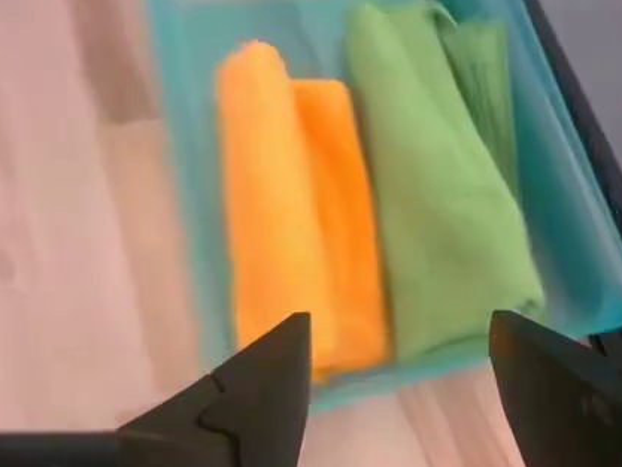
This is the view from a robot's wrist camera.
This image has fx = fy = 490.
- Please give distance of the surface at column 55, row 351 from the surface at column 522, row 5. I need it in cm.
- 29.8 centimeters or so.
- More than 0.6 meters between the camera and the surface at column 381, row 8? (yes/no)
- No
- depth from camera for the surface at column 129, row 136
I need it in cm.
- Looks like 27.6 centimeters.
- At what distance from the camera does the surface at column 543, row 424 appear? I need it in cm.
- About 8.0 centimeters from the camera.
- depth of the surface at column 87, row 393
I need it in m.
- It's roughly 0.235 meters from the lens.
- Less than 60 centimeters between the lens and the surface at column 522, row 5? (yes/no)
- Yes
